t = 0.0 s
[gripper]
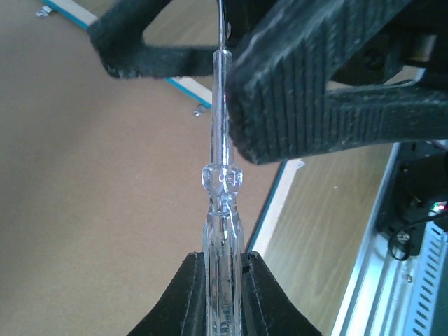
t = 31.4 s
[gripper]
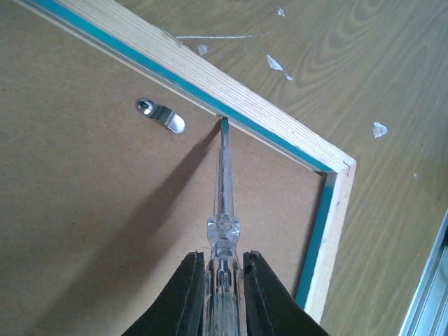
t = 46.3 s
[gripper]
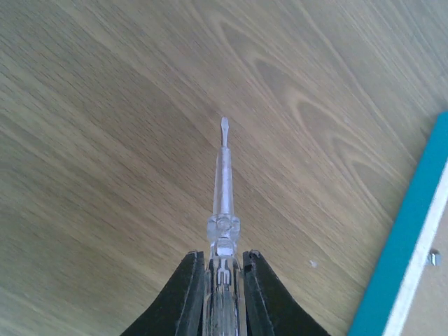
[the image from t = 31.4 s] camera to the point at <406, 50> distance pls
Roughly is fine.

It's roughly 244 millimetres from the lens.

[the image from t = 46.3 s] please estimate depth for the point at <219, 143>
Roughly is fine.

It's roughly 145 millimetres from the lens.

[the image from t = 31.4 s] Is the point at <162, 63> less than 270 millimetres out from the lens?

Yes

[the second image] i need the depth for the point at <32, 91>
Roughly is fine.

I'd say 106 millimetres.

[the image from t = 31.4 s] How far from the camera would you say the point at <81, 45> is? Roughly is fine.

Somewhere near 116 millimetres.

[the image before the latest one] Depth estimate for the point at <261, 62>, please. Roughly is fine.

Maybe 165 millimetres.

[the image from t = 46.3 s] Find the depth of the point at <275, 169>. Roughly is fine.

About 159 millimetres.

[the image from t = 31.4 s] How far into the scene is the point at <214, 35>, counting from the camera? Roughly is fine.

The depth is 150 millimetres.

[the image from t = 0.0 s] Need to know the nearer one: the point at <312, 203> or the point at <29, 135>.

I'd say the point at <29, 135>.

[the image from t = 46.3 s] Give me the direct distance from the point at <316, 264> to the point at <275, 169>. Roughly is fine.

They're about 63 millimetres apart.

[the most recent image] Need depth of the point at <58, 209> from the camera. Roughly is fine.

The camera is 111 millimetres from the point at <58, 209>.

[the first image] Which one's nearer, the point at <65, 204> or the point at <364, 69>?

The point at <364, 69>, I think.

